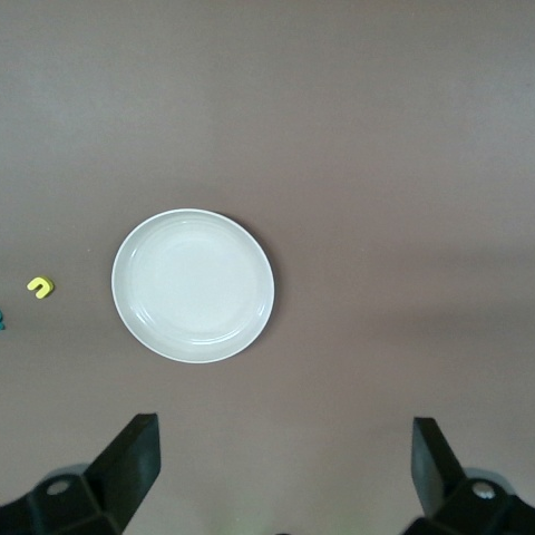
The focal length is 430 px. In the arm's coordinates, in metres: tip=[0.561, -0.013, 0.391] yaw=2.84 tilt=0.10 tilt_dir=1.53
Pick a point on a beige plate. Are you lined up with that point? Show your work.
Beige plate: at (193, 287)
Spot straight below the gripper: (298, 250)
Error right in the image ≈ -0.135 m
Error up in the image ≈ -0.045 m
Image right, in the arm's axes = (cos(yaw), sin(yaw)) = (cos(2.84), sin(2.84)) = (-0.955, 0.297)
Image up, in the arm's axes = (-sin(yaw), cos(yaw)) = (-0.297, -0.955)
Move = error right · image right + error up · image up = -0.135 · (-0.955, 0.297) + (-0.045) · (-0.297, -0.955) = (0.142, 0.003) m
Goal = tip + move = (0.561, -0.013) + (0.142, 0.003) = (0.703, -0.010) m
Distance to move = √(0.142² + 0.003²) = 0.142 m
Lined up (within 0.02 m)? 0.142 ≥ 0.02, so no
